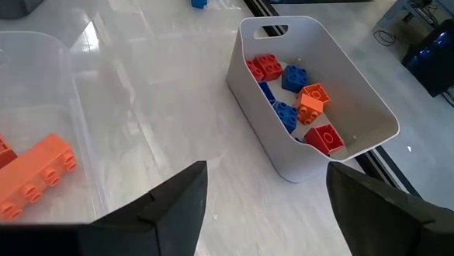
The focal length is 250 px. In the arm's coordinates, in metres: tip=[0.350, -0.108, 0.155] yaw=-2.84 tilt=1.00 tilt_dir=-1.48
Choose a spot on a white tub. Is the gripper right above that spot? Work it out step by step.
White tub: at (335, 108)
Spot straight below the gripper: (202, 244)
Offset right in the picture ≈ 0.168 m
Offset up in the picture ≈ 0.184 m
Picture right, in the arm's axes = (cos(yaw), sin(yaw)) = (cos(-2.84), sin(-2.84)) = (-0.955, -0.297)
Picture up, in the arm's axes = (-sin(yaw), cos(yaw)) = (0.297, -0.955)
Move = offset right × picture right + offset up × picture up = 0.168 × (-0.955, -0.297) + 0.184 × (0.297, -0.955) = (-0.106, -0.226) m
Goal = tip + move = (0.350, -0.108) + (-0.106, -0.226) = (0.244, -0.334) m
Length of the move = √((-0.106)² + (-0.226)²) = 0.250 m
Lined up (within 0.02 m)? 0.250 ≥ 0.02, so no
